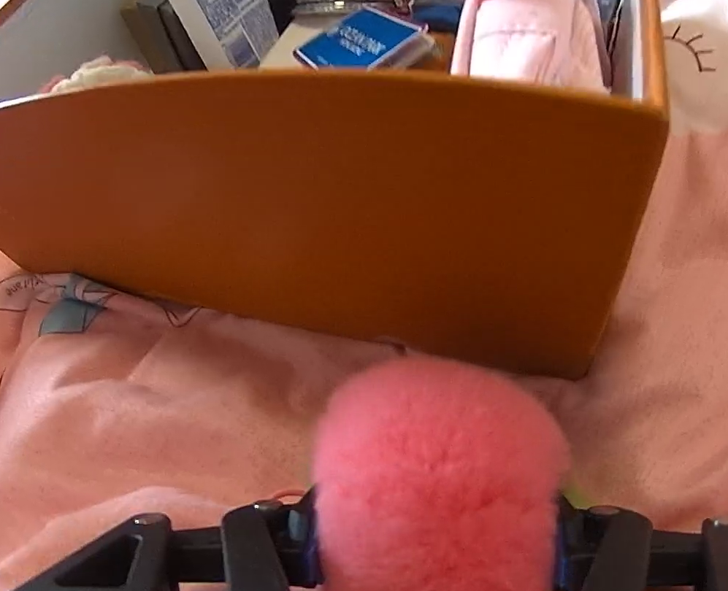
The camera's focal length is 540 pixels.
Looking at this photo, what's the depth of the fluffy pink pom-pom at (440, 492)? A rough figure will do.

92 mm

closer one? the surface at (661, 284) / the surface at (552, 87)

the surface at (552, 87)

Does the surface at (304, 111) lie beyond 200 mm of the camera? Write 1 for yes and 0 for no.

0

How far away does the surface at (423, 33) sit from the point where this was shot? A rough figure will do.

174 mm

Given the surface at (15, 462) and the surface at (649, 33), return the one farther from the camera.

the surface at (15, 462)

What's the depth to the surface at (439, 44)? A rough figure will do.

187 mm

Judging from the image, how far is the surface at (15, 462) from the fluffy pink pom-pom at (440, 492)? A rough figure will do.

172 mm

